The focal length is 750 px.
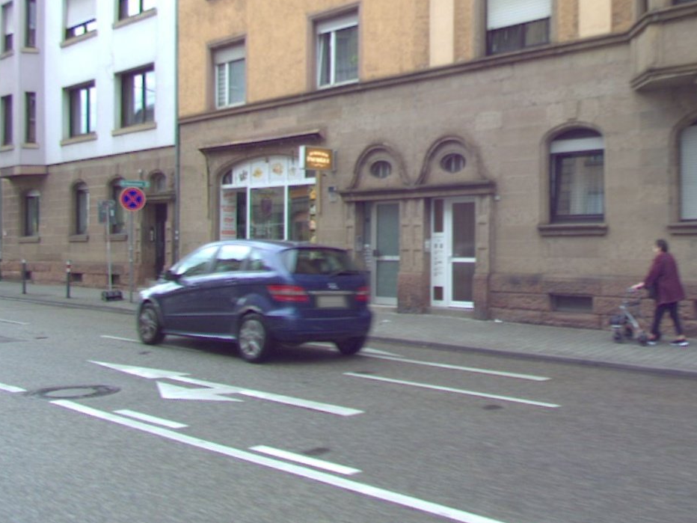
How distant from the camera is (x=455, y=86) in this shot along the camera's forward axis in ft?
48.2

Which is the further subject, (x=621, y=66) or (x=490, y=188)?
(x=490, y=188)

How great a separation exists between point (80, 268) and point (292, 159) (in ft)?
35.3

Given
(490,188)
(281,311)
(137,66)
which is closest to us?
(281,311)

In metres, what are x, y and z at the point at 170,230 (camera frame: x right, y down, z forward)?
(-4.88, -0.89, 22.25)

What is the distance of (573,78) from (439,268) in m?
4.65

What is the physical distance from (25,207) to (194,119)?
11.8 metres

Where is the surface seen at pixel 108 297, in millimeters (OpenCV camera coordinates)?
(-6207, 900, 21205)

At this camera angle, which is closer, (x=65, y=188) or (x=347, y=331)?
(x=347, y=331)

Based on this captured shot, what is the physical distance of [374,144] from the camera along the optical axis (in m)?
16.3

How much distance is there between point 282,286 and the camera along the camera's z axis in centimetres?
955

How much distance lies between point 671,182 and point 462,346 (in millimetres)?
4263

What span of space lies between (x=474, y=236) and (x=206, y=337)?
563cm

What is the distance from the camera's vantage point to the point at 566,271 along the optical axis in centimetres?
1285

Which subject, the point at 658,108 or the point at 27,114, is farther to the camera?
the point at 27,114

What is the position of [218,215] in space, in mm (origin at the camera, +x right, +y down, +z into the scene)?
(-3397, -1230, 20962)

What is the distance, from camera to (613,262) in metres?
12.2

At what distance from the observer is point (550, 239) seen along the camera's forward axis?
43.0ft

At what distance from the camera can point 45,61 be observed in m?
28.2

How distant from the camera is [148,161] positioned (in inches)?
916

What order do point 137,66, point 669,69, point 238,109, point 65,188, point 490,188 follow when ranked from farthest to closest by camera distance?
point 65,188 > point 137,66 > point 238,109 > point 490,188 > point 669,69

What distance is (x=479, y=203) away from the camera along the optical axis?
46.5 ft

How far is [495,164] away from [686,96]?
3.87m
